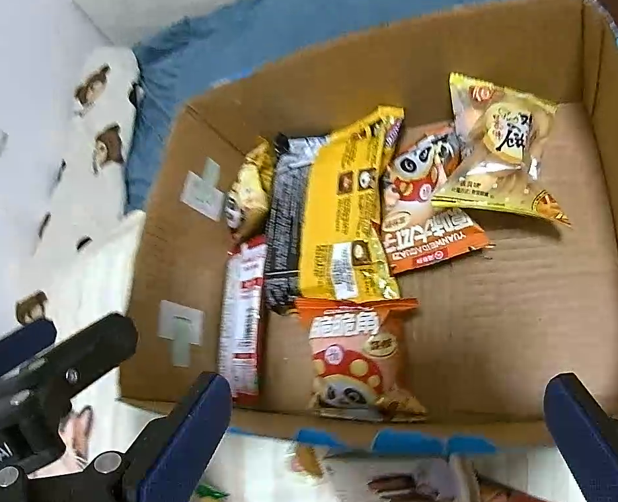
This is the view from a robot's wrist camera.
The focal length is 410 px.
Point to an orange snack bag.

(359,362)

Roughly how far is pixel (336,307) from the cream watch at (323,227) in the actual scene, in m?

I don't see a cream watch.

At which pixel can you see a yellow packet, and how far away, in m?

(342,211), 0.292 m

How long would a straight line from pixel (100,385) to pixel (492,318) be, in m?

That's roughly 0.433 m.

